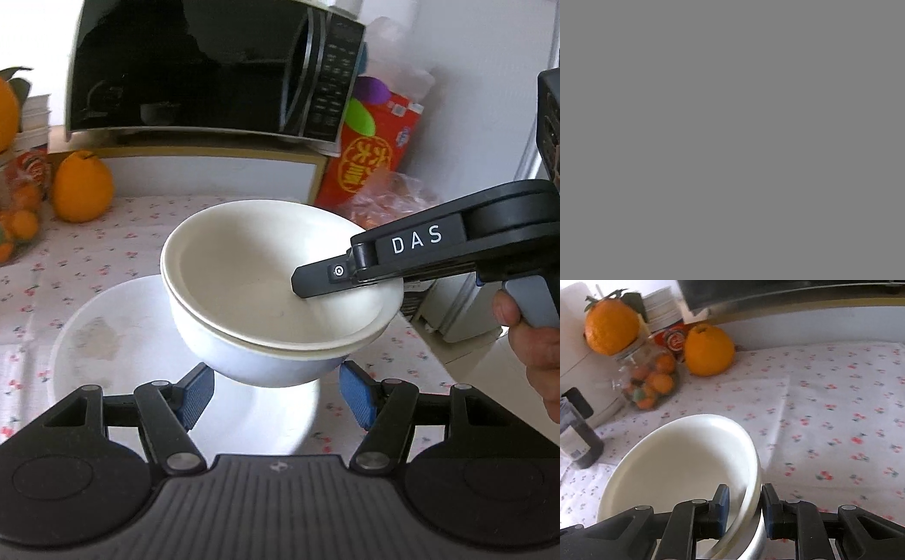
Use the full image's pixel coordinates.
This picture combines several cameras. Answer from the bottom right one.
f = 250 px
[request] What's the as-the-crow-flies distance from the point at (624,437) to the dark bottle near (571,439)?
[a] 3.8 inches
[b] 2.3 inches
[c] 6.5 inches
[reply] a
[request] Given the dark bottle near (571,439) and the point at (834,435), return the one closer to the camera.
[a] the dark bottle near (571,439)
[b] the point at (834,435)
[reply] b
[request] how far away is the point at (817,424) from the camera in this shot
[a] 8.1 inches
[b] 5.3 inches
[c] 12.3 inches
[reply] c
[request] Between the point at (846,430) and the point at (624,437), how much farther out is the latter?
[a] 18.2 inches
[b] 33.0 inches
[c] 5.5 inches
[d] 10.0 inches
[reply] c
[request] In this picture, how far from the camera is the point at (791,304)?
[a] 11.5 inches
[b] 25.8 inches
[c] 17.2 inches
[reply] c
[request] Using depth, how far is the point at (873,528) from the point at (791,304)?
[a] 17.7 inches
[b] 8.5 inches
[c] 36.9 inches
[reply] a
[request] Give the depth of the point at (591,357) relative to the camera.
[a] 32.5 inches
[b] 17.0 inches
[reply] b
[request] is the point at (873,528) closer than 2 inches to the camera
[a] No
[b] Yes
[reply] a
